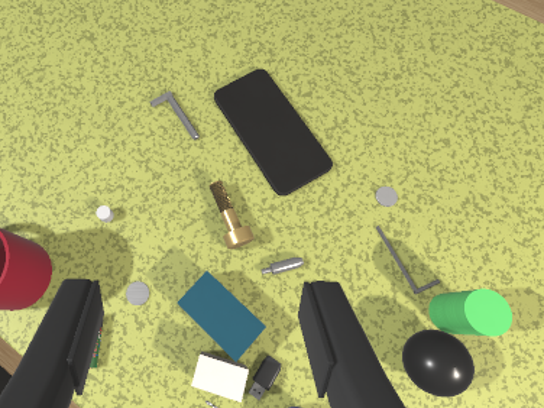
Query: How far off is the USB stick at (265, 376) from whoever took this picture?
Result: 0.399 m
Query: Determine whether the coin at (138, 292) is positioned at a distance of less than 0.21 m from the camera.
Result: no
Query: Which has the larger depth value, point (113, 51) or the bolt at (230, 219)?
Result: point (113, 51)
